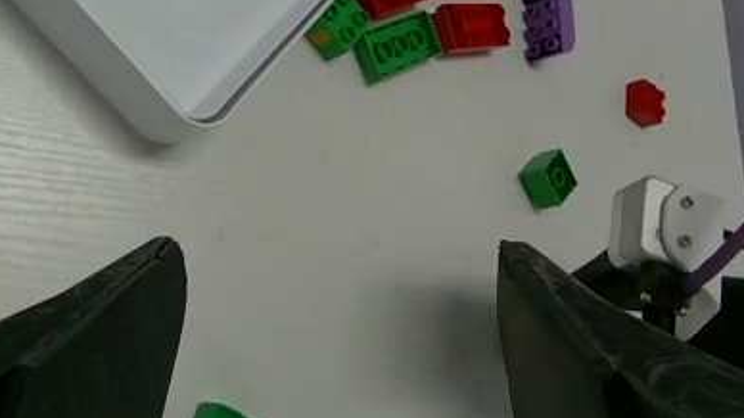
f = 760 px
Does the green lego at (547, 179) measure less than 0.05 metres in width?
yes
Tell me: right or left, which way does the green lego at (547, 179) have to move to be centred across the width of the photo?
left
